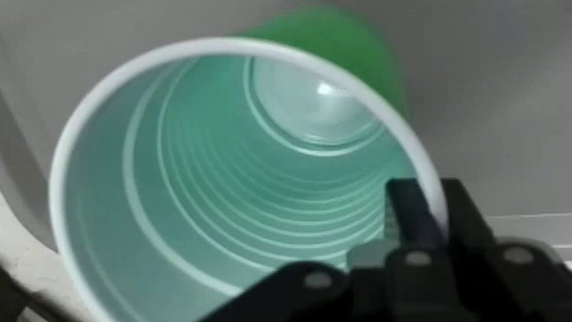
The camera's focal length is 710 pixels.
How far off is the point at (x=78, y=254) from whoever took this picture? Answer in a sentence.

The camera is separated from the point at (x=78, y=254) by 0.180 metres.

Estimate, in the real 3D scene, the distance from the point at (x=547, y=150) to the point at (x=92, y=180). Answer in a sentence.

The 3D distance between the point at (x=547, y=150) and the point at (x=92, y=180) comes to 0.245 metres.

The point at (x=443, y=95) is how far from the point at (x=78, y=254)? Answer in a sentence.

Going straight from the point at (x=78, y=254) to the point at (x=443, y=95) covers 0.212 metres.

If you stretched a string from the point at (x=97, y=69) straight to the point at (x=83, y=223), how long would it be? Answer in a sentence.

distance from the point at (x=97, y=69) to the point at (x=83, y=223) is roughly 0.194 metres

Need depth of the point at (x=97, y=69) from the camera. Answer in a sentence.

The distance between the lens and the point at (x=97, y=69) is 0.361 metres.

